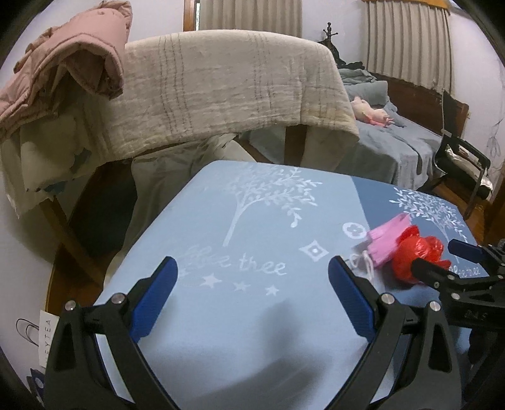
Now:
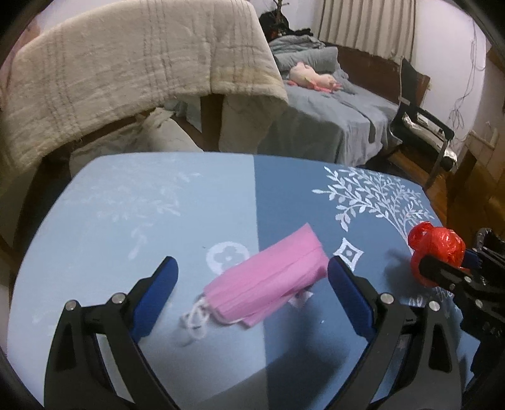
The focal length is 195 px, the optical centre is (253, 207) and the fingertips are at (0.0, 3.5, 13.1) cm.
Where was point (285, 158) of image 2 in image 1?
[366, 179]
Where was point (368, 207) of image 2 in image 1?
[421, 214]
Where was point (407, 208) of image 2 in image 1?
[445, 218]
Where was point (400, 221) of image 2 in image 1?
[441, 225]
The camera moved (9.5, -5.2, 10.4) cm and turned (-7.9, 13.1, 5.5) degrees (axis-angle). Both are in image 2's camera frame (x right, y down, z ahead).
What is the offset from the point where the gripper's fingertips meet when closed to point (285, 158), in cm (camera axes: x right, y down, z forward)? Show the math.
In image 1: (366, 179)
Lens distortion: too large to triangulate
Depth ≈ 24.6 cm
Right of the camera ≈ 4.1 cm
Down from the camera ≈ -6.4 cm
Offset = (right, down, depth) - fingertips = (4.1, -6.4, 24.6) - (0.0, 3.5, 13.1) = (4.1, -9.9, 11.5) cm
If I closed now, would that point be between the fingertips? no
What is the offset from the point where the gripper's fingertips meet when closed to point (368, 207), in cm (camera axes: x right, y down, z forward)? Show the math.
In image 1: (421, 214)
Lens distortion: too large to triangulate
Depth ≈ 20.2 cm
Right of the camera ≈ 13.6 cm
Down from the camera ≈ 0.0 cm
Offset = (right, down, depth) - fingertips = (13.6, 0.0, 20.2) - (0.0, 3.5, 13.1) = (13.6, -3.5, 7.1) cm
If I closed now, would that point be between the fingertips? no
